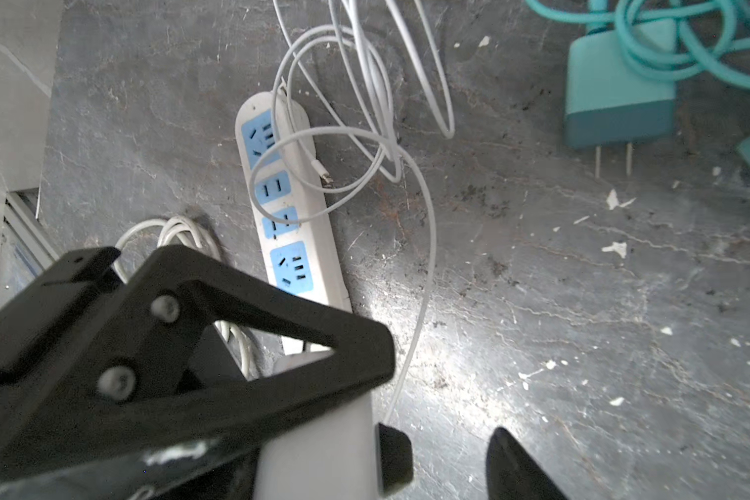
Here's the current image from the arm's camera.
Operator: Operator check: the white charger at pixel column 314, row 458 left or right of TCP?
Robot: left
